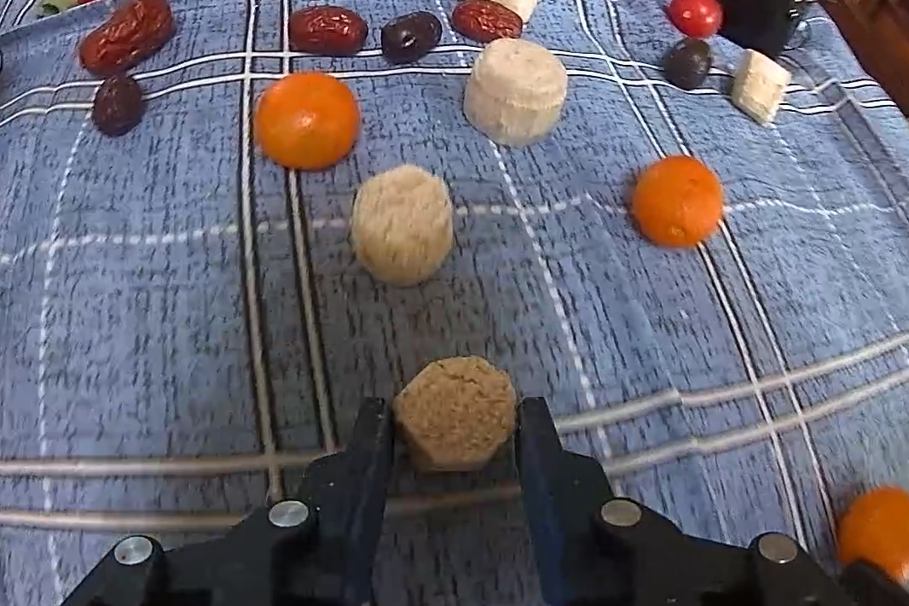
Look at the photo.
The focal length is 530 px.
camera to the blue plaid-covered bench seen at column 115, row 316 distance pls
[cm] around 13.0 centimeters
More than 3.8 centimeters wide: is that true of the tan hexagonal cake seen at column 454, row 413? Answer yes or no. no
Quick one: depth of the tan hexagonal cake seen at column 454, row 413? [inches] around 4.5 inches
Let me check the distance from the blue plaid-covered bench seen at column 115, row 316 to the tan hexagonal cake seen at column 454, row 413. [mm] around 102 millimeters
